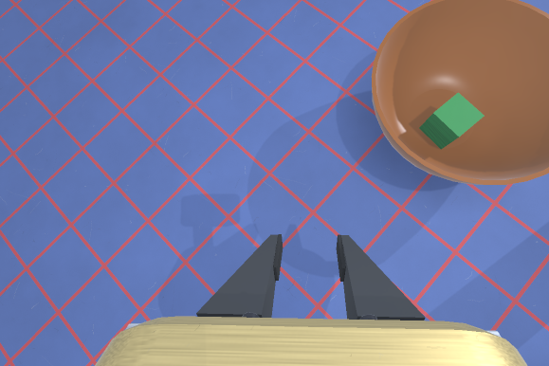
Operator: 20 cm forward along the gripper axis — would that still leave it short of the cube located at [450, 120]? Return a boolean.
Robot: False
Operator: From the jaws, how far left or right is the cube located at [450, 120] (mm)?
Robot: Right by 109 mm.
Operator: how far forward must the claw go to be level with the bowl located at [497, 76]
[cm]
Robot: 13.7 cm.
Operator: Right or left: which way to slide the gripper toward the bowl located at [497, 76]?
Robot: Right.
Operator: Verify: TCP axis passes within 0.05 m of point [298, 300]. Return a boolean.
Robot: False
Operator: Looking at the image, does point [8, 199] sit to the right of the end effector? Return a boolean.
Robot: False
